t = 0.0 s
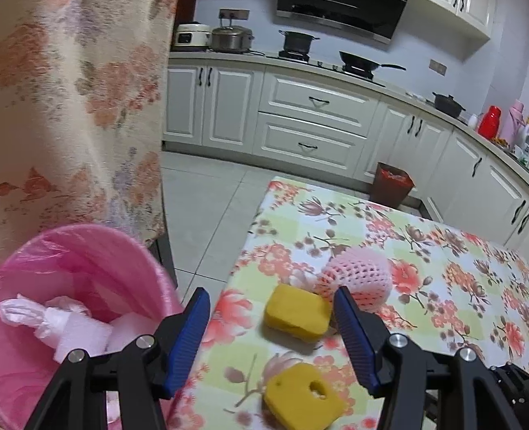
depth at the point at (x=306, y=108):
1493mm
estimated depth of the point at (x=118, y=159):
388mm
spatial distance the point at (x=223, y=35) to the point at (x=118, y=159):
1502mm
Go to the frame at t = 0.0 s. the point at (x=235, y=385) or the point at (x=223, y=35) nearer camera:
The point at (x=235, y=385)
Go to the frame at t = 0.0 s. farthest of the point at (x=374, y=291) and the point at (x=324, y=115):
The point at (x=324, y=115)
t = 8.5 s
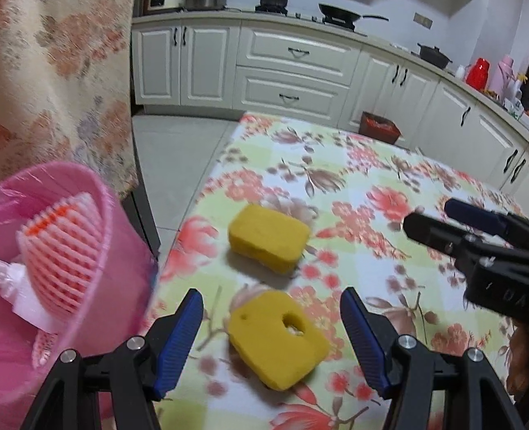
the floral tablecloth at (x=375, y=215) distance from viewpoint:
303mm
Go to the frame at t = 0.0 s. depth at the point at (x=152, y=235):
567mm
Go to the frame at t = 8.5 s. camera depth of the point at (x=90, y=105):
338mm
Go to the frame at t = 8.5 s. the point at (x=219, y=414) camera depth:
137mm
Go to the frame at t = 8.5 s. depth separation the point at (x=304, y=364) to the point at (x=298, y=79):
1275mm
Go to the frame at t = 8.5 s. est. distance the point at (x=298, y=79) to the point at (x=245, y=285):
1534mm
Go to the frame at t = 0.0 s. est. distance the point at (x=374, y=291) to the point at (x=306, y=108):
1470mm
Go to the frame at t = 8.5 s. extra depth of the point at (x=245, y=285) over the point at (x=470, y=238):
117mm
